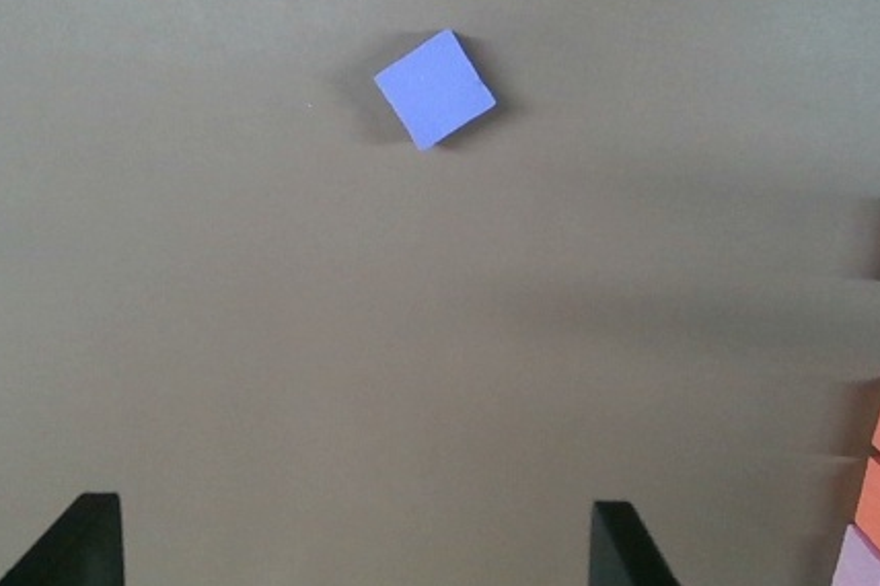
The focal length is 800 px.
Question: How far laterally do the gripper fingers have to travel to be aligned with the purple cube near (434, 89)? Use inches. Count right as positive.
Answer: 1.1

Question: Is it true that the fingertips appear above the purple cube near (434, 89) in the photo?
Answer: no

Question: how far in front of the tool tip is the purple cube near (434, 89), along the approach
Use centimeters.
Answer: 37.2

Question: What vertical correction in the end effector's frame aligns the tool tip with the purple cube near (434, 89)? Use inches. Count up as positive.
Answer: 5.1

